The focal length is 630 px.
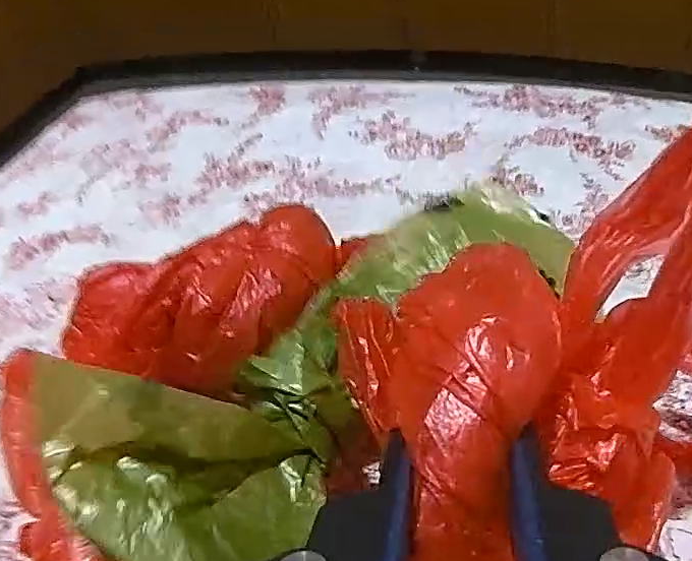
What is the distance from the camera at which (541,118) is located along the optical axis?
1.114 ft

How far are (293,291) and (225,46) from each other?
1.727 m

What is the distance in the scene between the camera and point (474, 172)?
0.308 m

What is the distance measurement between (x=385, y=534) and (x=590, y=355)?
0.205ft

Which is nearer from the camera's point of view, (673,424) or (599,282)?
(599,282)

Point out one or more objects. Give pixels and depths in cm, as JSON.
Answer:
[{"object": "bag", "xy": [667, 228], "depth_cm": 12.2}]

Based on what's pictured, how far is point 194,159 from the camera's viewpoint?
36.1 cm

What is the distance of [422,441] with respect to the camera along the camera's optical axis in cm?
10.8

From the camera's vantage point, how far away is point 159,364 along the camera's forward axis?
0.193 meters

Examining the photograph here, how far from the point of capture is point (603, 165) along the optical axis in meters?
0.298

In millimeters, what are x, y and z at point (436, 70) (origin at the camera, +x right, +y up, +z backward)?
(230, 569, -1622)

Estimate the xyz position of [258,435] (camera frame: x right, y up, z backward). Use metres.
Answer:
(-0.021, -0.036, -0.146)

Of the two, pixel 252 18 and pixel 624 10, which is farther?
pixel 252 18

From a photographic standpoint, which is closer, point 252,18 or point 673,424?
point 673,424

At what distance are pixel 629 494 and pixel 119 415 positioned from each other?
11.0 cm

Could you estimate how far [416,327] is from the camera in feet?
0.404

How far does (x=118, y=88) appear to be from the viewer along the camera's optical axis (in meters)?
1.869
